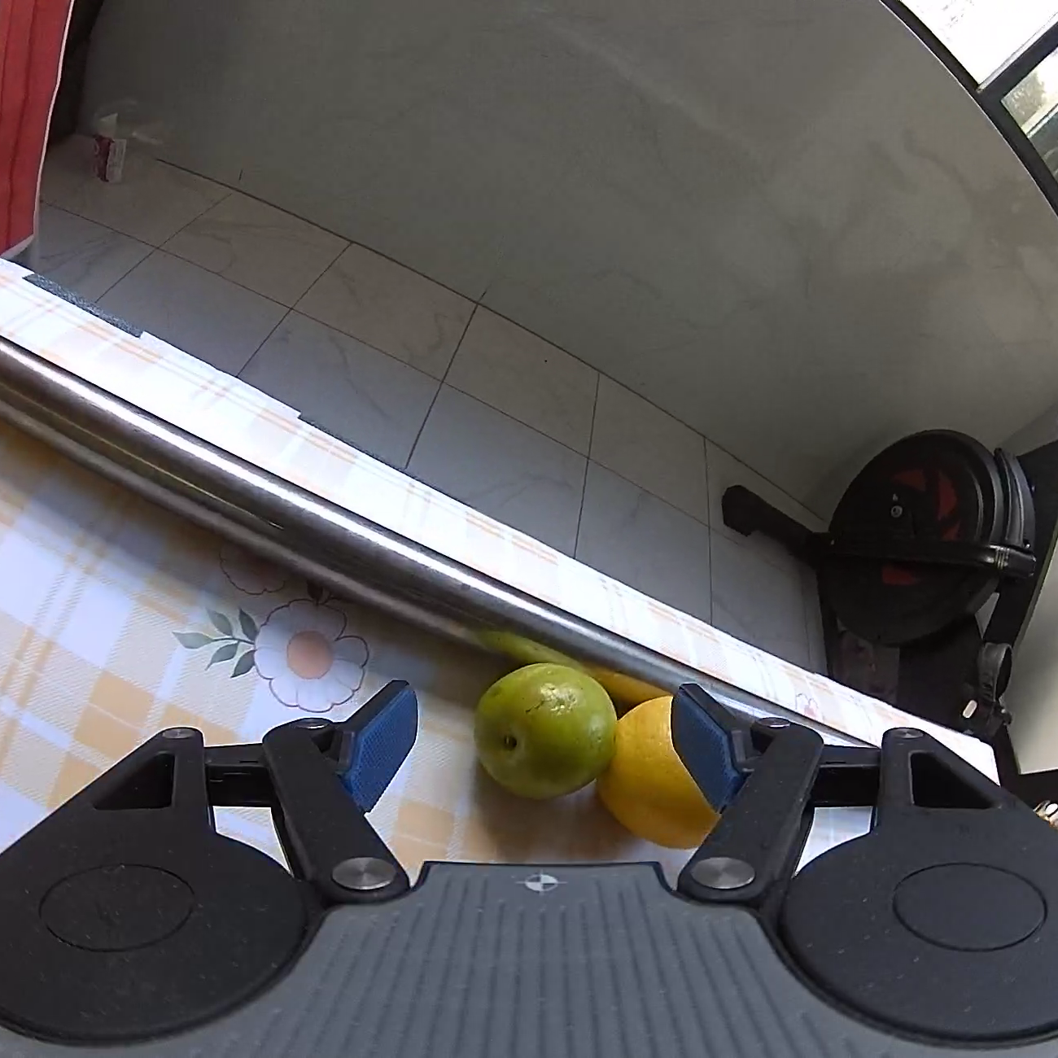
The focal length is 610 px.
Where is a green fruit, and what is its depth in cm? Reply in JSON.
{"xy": [543, 725], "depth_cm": 18.5}
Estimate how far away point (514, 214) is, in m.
1.029
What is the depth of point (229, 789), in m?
0.083
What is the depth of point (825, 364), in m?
1.161
